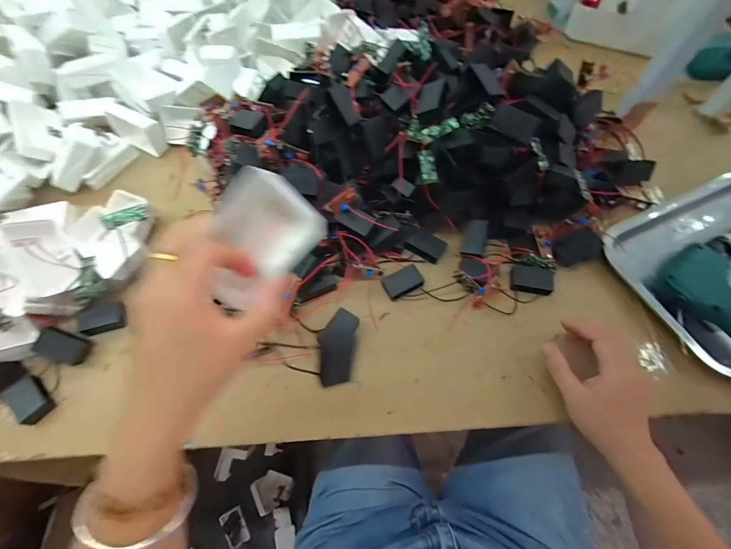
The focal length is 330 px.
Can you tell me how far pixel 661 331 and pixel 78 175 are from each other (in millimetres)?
808

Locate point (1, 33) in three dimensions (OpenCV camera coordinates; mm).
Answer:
(-559, -369, 499)

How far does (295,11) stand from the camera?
2.018ft

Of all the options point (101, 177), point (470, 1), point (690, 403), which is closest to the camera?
point (690, 403)

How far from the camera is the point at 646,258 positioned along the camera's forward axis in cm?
40.9

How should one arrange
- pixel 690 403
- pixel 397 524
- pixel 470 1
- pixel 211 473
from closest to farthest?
pixel 690 403 < pixel 397 524 < pixel 470 1 < pixel 211 473

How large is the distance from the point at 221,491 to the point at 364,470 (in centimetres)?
76.4

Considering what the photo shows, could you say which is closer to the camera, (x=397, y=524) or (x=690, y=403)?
(x=690, y=403)

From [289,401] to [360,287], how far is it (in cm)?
16.2

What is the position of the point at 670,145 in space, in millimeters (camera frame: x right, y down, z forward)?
(576, -243, 615)

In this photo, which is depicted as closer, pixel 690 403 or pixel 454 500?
pixel 690 403

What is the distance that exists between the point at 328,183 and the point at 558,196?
292mm

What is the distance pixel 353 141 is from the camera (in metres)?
0.434

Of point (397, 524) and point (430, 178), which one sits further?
point (397, 524)

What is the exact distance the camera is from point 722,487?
1.024 m

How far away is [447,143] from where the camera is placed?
38.1cm

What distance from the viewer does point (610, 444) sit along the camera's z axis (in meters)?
0.302

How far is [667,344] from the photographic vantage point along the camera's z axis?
36.9 cm

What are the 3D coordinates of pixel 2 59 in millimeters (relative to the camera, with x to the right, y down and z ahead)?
(-543, -321, 488)

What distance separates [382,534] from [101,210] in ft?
1.796

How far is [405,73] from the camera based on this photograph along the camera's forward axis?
412 millimetres

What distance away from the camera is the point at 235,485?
99.0cm

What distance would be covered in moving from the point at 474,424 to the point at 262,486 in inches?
34.01
